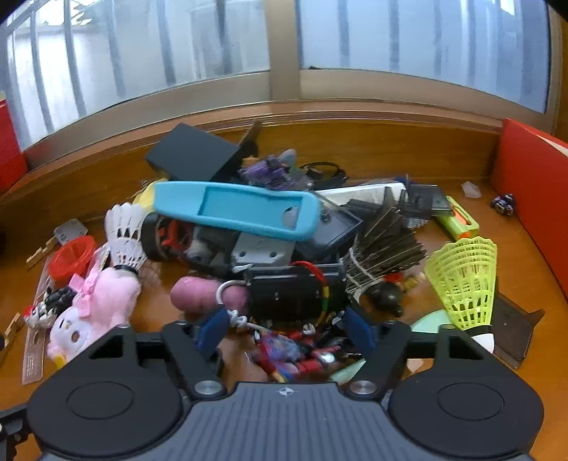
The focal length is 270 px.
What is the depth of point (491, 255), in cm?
14.7
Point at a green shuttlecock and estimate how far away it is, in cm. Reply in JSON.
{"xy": [464, 280], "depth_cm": 14.7}
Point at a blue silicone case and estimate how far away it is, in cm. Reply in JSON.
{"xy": [241, 209], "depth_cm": 19.1}
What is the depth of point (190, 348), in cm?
7.5
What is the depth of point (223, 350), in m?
0.163
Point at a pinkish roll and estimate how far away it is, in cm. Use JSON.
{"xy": [202, 294], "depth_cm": 17.2}
